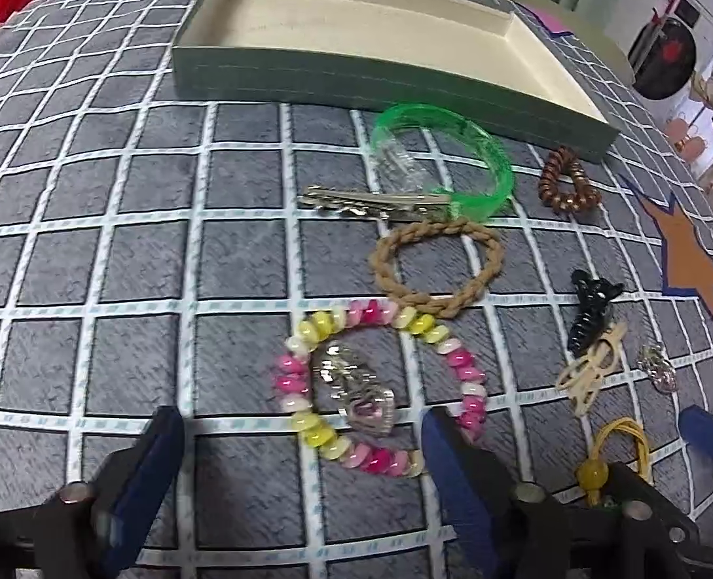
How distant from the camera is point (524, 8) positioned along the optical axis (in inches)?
18.87

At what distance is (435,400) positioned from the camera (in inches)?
5.38

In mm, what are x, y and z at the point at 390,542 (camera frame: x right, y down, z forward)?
(13, 79, 110)

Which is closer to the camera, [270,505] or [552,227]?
[270,505]

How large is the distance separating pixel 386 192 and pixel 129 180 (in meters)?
0.118

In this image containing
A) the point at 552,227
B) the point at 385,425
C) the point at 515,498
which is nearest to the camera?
the point at 515,498

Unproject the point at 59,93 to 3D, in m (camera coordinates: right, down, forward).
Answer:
(-0.183, -0.130, 0.183)

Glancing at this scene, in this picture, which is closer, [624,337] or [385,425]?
[385,425]

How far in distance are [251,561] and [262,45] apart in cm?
28.4

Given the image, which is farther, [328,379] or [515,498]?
[328,379]

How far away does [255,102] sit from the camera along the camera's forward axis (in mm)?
200

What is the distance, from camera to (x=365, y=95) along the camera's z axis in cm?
20.3

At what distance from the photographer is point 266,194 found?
0.168 m

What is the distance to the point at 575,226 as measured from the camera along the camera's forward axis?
20.5 centimetres

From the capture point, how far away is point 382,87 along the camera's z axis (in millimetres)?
199

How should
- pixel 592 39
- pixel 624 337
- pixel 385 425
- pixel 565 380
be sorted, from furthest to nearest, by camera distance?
1. pixel 592 39
2. pixel 624 337
3. pixel 565 380
4. pixel 385 425

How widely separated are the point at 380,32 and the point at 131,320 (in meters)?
0.285

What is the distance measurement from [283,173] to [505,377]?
0.422 ft

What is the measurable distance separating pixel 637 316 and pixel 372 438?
166 mm

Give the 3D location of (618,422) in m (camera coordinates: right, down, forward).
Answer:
(0.117, 0.056, 0.144)

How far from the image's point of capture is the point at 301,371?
13.2cm

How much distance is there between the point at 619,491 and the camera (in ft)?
0.395

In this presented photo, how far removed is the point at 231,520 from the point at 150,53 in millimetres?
279
